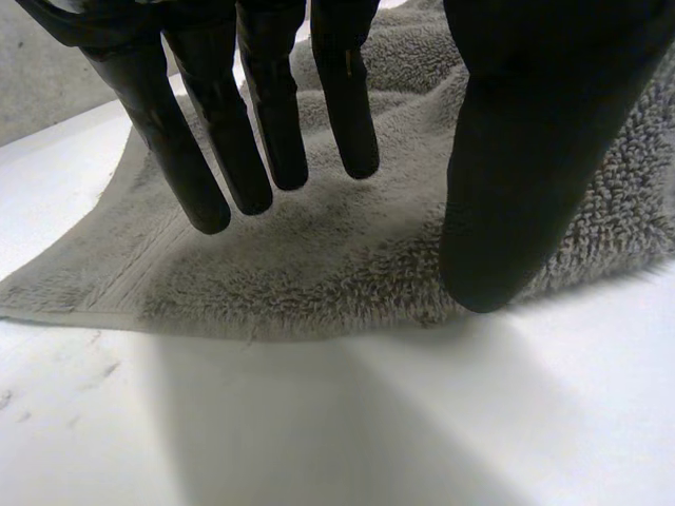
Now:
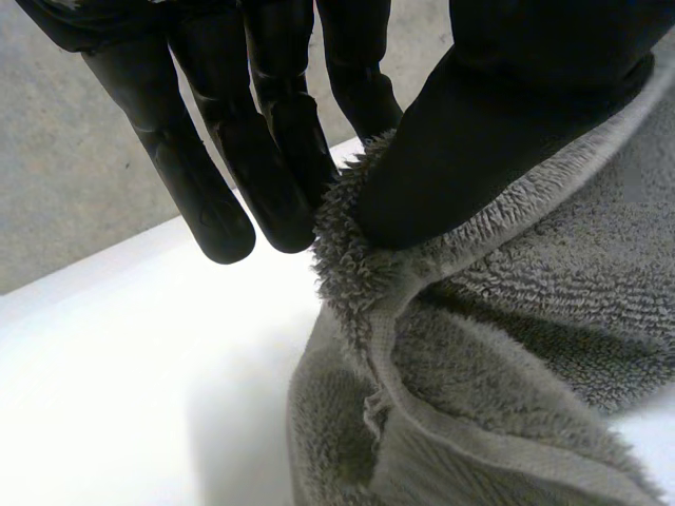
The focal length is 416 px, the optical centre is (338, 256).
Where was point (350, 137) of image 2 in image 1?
hidden
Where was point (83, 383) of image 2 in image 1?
out of view
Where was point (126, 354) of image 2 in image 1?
[32, 215]
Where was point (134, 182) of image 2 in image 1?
[33, 67]
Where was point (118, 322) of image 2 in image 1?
[23, 194]
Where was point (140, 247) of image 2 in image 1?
[48, 138]
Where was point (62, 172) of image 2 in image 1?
out of view
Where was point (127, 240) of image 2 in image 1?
[32, 135]
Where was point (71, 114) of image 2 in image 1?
out of view
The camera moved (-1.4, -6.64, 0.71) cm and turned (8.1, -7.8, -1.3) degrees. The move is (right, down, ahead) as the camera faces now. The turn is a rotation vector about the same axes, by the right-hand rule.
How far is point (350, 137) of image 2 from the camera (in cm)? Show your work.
Same point in image 1: hidden, so can't triangulate
Estimated depth: about 76.5 cm
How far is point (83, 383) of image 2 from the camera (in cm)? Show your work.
Same point in image 1: out of view, so can't triangulate
Estimated depth: about 29.8 cm
